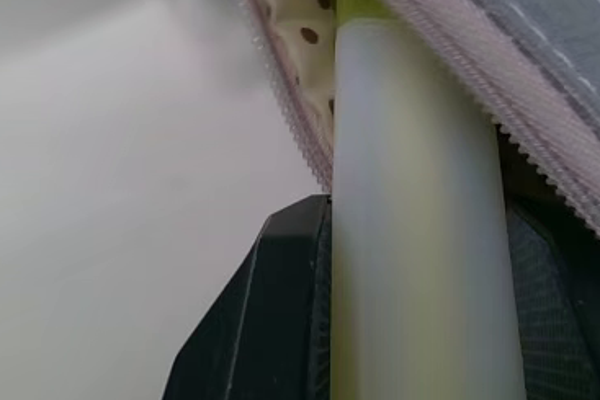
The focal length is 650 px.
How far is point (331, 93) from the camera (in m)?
0.107
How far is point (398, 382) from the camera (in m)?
0.074
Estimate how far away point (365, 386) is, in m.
0.074
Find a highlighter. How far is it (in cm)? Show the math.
Location: (414, 312)
Opposite edges: (335, 268), (511, 271)
Size in pixels = sqrt((511 - 335)**2 + (271 - 268)**2) = 176 px
Physical size ~ 2.2 cm
Distance from the camera = focal length * physical size / size in pixels = 650 * 2.2 / 176 = 8.1 cm
